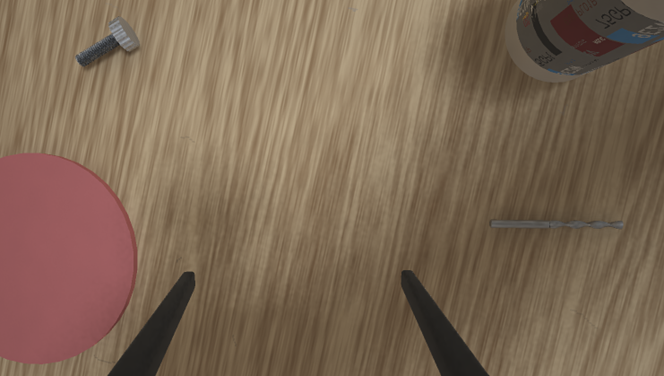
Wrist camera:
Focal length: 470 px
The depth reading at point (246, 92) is 210 millimetres.
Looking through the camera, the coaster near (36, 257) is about 214 millimetres away.
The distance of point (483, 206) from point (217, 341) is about 134 millimetres.
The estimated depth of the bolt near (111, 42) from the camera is 203 millimetres.
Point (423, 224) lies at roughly 207 millimetres from the camera.
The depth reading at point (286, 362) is 213 millimetres.
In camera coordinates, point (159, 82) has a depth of 212 millimetres.
